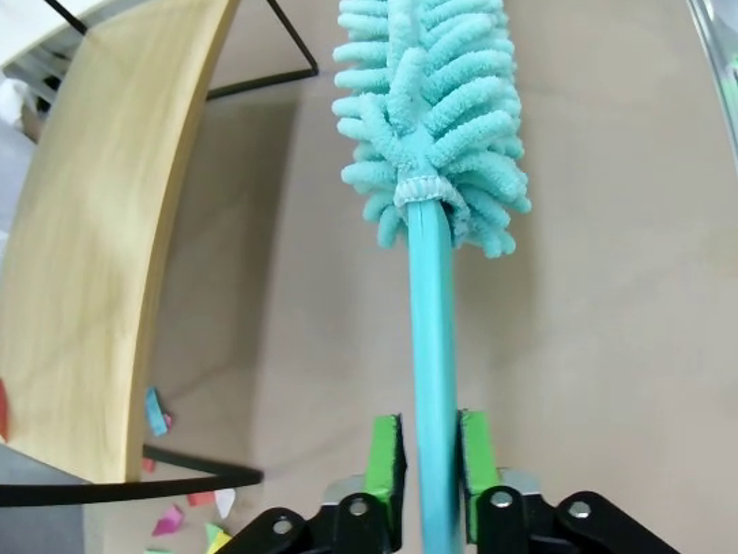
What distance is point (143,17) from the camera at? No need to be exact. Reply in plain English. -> Somewhere near 37cm.
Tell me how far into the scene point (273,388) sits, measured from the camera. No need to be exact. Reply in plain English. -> About 41cm.
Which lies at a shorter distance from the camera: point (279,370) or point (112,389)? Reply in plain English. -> That's point (112,389).
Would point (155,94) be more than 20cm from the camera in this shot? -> Yes.
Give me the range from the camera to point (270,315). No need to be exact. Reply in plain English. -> Roughly 43cm from the viewpoint.
